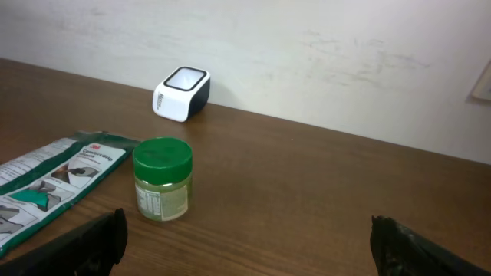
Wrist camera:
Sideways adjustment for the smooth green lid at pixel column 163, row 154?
left: 9.1 cm
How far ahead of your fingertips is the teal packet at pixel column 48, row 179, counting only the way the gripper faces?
19.0 cm
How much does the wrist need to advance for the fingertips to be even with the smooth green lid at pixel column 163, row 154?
17.4 cm
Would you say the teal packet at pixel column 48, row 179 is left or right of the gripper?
left
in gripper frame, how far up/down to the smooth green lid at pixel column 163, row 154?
down: 6.3 cm
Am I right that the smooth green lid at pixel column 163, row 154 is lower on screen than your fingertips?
no
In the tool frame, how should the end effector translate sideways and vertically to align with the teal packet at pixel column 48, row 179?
left: 25.0 cm; down: 10.8 cm
